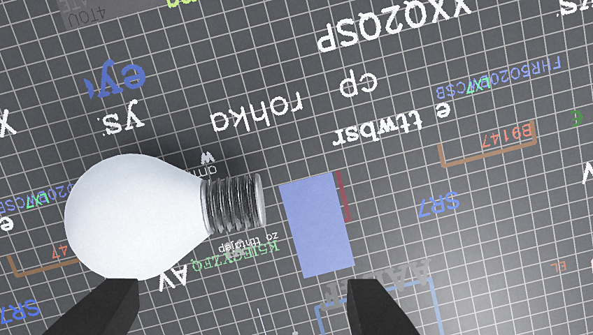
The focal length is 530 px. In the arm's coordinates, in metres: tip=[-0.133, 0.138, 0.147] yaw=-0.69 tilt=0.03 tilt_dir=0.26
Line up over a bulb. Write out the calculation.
Bulb: at (152, 214)
Spot straight below the gripper: (262, 159)
Gap right in the picture ≈ -0.044 m
Gap up in the picture ≈ -0.011 m
Picture right, in the arm's axes = (cos(yaw), sin(yaw)) = (cos(-0.69), sin(-0.69)) = (0.771, -0.637)
Picture up, in the arm's axes = (-sin(yaw), cos(yaw)) = (0.637, 0.771)
Move = gap right * picture right + gap up * picture up = -0.044 * (0.771, -0.637) + (-0.011) * (0.637, 0.771) = (-0.041, 0.020) m
New position = tip + move = (-0.133, 0.138) + (-0.041, 0.020) = (-0.174, 0.158) m
Distance to move = sqrt((-0.041)^2 + 0.020^2) = 0.046 m
Lined up before moving (within 0.02 m)? 0.046 >= 0.02, so no
